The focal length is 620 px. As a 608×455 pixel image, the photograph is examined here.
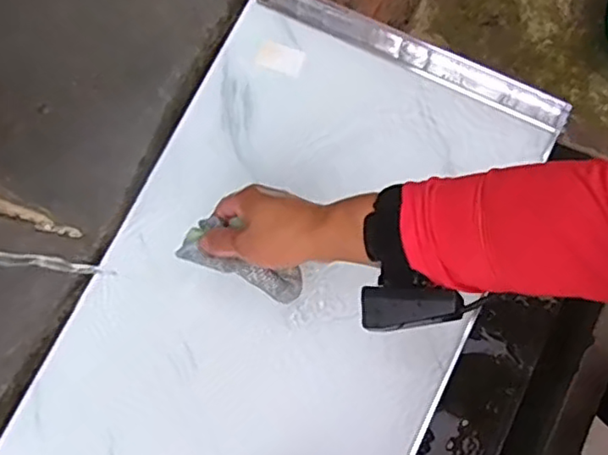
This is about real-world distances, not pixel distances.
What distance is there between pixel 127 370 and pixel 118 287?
0.082 metres

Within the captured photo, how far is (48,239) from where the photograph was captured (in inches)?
23.26

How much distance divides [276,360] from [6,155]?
0.982 feet

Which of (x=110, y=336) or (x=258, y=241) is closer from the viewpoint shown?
(x=258, y=241)

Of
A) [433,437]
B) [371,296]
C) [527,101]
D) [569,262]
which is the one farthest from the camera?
[433,437]

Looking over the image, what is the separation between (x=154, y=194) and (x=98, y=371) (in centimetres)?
18.5

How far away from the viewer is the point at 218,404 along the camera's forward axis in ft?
2.075

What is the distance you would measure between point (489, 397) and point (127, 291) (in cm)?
45.3

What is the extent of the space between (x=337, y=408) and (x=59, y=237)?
12.05 inches

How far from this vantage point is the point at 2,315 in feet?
1.992

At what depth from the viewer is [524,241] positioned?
357 millimetres

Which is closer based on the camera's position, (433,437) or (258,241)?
(258,241)

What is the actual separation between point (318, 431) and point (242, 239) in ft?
0.801

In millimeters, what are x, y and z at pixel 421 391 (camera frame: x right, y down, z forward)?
(119, 163, 604)

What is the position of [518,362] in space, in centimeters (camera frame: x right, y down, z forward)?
(27.7, 17.4, 75.9)

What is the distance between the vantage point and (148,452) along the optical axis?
2.075 feet

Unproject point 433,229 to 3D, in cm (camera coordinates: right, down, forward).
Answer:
(8.7, 0.2, 40.1)

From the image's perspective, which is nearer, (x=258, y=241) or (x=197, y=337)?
(x=258, y=241)

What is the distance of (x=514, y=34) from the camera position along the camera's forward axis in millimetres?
1449

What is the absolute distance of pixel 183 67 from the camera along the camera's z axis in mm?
657

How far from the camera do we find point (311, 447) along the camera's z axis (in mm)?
626

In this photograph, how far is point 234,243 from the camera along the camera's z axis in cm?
50.2

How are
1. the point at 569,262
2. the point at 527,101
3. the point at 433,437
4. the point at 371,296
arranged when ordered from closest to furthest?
1. the point at 569,262
2. the point at 371,296
3. the point at 527,101
4. the point at 433,437
